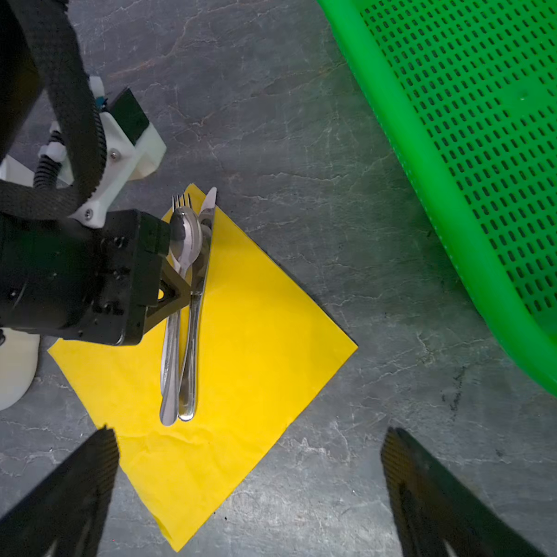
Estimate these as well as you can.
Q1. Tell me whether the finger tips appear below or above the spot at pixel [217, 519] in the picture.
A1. Above.

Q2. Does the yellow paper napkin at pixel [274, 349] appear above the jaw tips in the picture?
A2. Yes.

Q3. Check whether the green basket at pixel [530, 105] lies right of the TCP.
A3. Yes.

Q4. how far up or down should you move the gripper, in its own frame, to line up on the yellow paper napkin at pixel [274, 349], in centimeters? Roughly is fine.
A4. 8 centimeters down.

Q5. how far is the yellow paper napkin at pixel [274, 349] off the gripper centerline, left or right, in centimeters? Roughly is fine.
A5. 2 centimeters right.

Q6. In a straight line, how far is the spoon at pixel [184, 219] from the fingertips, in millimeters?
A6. 209 millimeters.

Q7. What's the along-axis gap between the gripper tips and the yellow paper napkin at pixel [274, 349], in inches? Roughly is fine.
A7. 5 inches.

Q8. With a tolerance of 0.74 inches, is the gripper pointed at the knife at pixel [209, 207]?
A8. No.

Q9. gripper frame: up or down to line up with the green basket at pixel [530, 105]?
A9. Up.

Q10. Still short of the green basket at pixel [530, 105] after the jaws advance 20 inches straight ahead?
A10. No.

